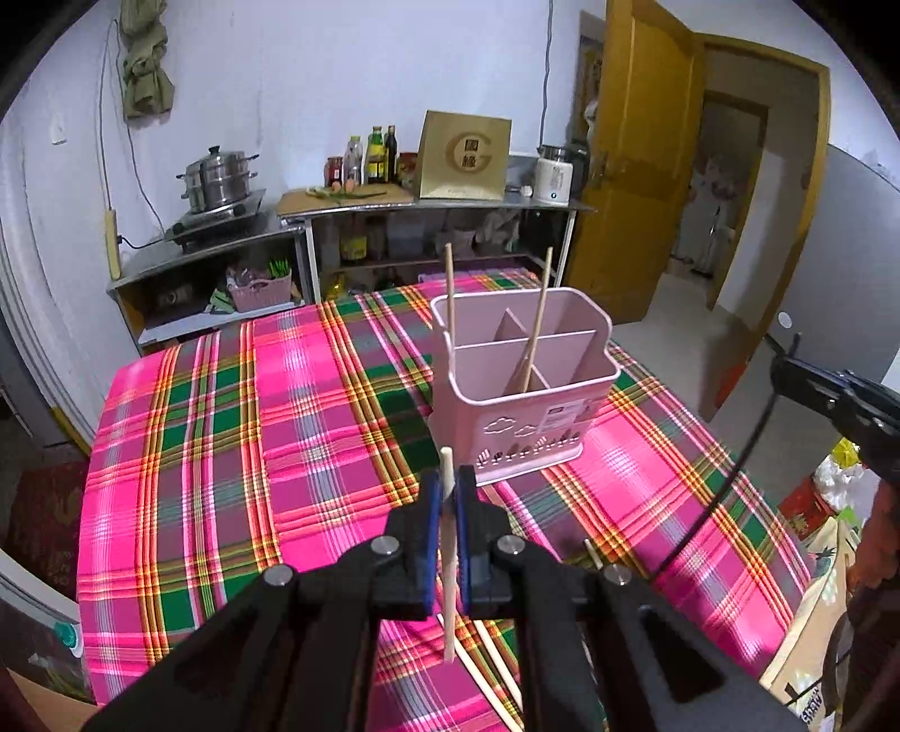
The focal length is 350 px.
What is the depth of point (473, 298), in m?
0.285
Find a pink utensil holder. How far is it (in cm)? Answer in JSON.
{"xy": [507, 433], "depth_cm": 27.2}
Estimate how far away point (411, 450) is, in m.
0.334
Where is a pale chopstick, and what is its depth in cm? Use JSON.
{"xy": [479, 679], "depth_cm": 18.1}
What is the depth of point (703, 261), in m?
2.995
